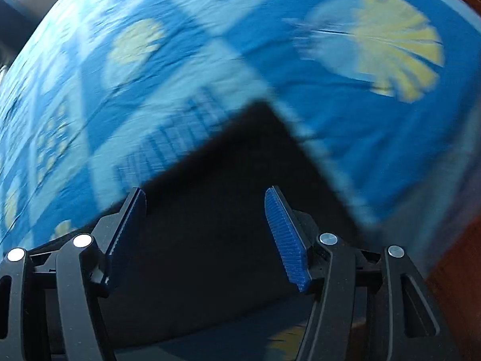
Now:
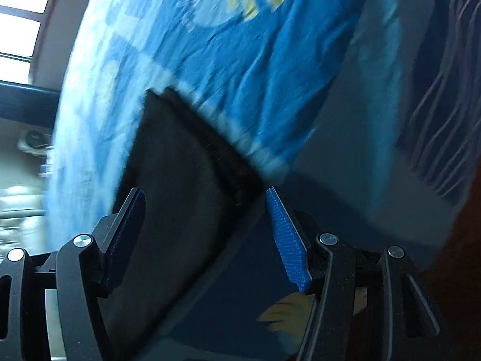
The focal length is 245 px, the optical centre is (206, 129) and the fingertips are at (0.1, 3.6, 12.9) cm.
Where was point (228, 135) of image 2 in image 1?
[333, 182]
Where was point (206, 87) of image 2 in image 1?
[320, 128]
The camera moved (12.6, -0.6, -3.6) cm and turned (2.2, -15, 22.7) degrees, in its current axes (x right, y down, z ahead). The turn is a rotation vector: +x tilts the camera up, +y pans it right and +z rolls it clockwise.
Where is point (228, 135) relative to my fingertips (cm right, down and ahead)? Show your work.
Match in image 1: (333, 182)
Lens distortion: too large to triangulate
Depth by eye: about 16.4 cm
Right of the camera = (x - centre x) * depth / focal length = (228 - 206) * 16.4 / 245 = 1.5 cm
Down from the camera = (y - centre y) * depth / focal length = (135 - 129) * 16.4 / 245 = 0.4 cm
Offset = (right, down, depth) - fingertips = (1.5, 0.4, 16.4) - (0.1, 3.6, 12.9) = (1.4, -3.2, 3.5) cm
Between the fingers? no
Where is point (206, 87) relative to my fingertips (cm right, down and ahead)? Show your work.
Match in image 1: (320, 128)
Lens distortion: small
With the camera's turn undone = (320, 128) rotated by (-2.2, 15, -22.7) degrees = (399, 72)
Disparity in x = 399 - 206 = 193 px
Pixels from centre = 399 - 206 = 193 px
Depth = (focal length * move right - pixels from centre * move ahead) / disparity = (245 * 12.6 - 193 * (-3.6)) / 193 = (3087 - (-694.8)) / 193 = 3781.8 / 193 = 19.6 cm
Right of the camera = (x - centre x) * depth / focal length = (206 - 206) * 19.6 / 245 = 0.0 cm
Down from the camera = (y - centre y) * depth / focal length = (87 - 129) * 19.6 / 245 = -3.4 cm
Offset = (right, down, depth) - fingertips = (0.0, -3.4, 19.6) - (0.1, 3.6, 12.9) = (-0.1, -7.0, 6.7) cm
Between the fingers? no
